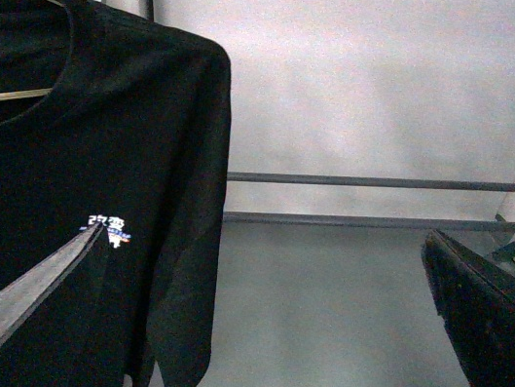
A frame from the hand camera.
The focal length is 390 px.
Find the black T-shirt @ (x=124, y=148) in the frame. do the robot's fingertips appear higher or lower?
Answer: Lower.
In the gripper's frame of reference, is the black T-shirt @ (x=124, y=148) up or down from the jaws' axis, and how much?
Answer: 0.070 m down.
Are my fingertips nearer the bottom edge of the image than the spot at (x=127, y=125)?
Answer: Yes.
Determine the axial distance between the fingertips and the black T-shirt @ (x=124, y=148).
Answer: 0.186 m.
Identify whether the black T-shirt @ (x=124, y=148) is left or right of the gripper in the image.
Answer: Left.
